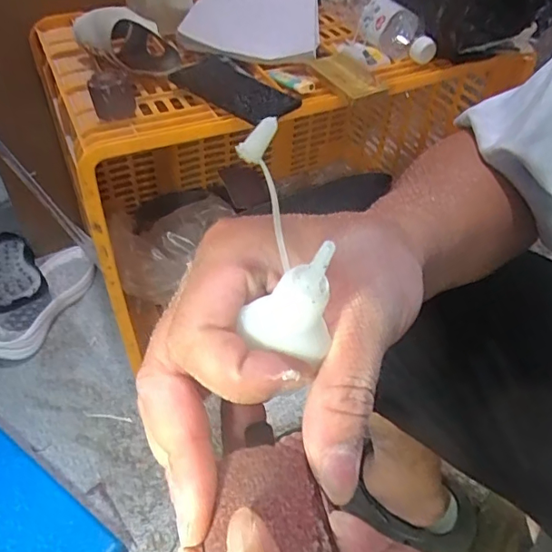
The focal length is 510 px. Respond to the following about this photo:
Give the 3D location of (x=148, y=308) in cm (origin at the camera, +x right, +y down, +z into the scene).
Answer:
(-24.9, 6.2, 98.8)

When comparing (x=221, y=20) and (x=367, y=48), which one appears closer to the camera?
(x=367, y=48)

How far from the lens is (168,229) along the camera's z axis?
96.3 centimetres

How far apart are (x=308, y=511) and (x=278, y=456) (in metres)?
0.018

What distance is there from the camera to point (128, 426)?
0.822 metres

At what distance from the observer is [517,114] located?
0.328 m

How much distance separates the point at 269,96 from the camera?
60.2cm

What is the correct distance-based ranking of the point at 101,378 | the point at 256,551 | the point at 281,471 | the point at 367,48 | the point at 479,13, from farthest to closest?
the point at 101,378 → the point at 367,48 → the point at 479,13 → the point at 281,471 → the point at 256,551

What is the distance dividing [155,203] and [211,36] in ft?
1.392

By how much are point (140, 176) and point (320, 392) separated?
3.058 feet

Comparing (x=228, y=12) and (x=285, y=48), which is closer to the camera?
(x=228, y=12)

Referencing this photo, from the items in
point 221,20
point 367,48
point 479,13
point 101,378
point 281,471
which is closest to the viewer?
point 281,471

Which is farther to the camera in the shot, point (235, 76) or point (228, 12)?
point (228, 12)

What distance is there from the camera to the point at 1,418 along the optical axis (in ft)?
2.658

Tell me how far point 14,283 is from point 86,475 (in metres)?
0.388

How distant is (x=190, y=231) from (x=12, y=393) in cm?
41.9

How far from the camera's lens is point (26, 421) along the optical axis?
815mm

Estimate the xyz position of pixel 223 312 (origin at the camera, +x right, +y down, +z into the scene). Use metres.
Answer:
(-0.017, 0.011, 0.161)

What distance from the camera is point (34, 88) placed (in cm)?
96.5

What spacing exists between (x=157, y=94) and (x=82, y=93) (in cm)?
9.7

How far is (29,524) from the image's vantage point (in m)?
0.671

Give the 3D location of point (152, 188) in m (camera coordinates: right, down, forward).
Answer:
(-0.262, -0.185, 1.059)

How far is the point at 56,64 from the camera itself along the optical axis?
68.1 cm
